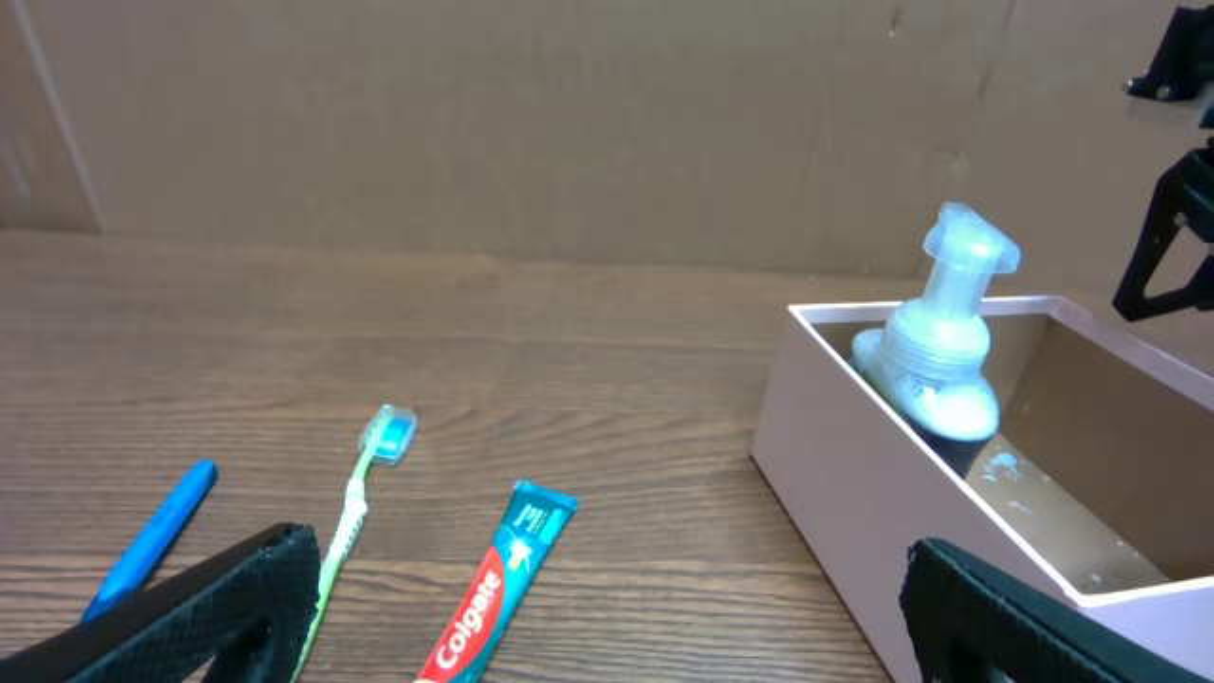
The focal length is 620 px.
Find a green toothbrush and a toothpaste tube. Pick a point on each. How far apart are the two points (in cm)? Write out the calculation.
Green toothbrush: pixel (389, 429), depth ≈ 35.8 cm
Toothpaste tube: pixel (541, 509), depth ≈ 31.5 cm
Gap in the image plane ≈ 9.9 cm
Depth gap = 35.8 - 31.5 = 4.3 cm
Straight-line distance = sqrt(gap in the image plane^2 + depth gap^2) = sqrt(9.9^2 + 4.3^2) = 10.8 cm
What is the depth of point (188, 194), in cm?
56.8
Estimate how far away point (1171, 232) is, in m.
0.29
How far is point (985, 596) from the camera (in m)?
0.08
